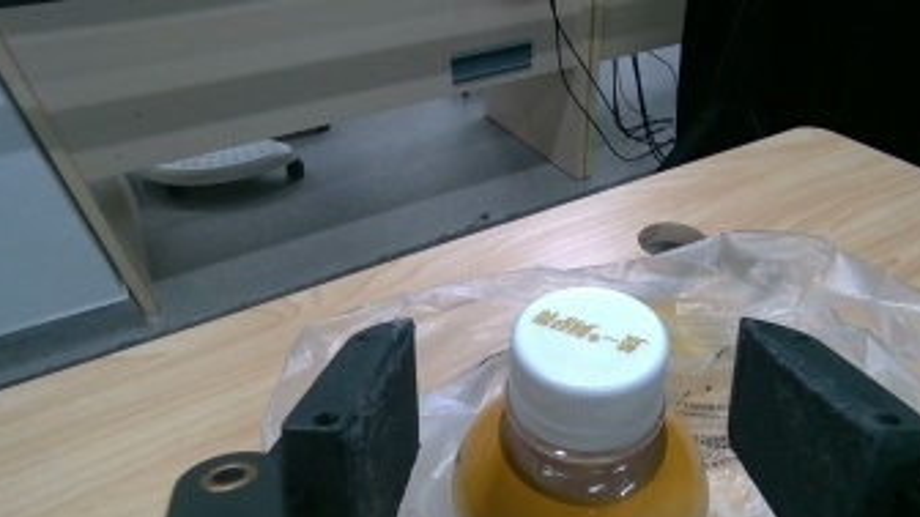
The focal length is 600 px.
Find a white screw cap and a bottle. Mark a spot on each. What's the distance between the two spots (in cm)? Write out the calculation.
White screw cap: at (590, 337), depth: about 11.1 cm
Bottle: at (579, 480), depth: about 11.5 cm
Offset in the image plane: about 2.8 cm
Depth offset = 11.5 - 11.1 = 0.4 cm
Distance = sqrt(offset in the image plane^2 + depth offset^2) = sqrt(2.8^2 + 0.4^2) = 2.8 cm
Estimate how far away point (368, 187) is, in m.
1.737
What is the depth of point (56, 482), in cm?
28.7
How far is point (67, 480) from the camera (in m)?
0.287
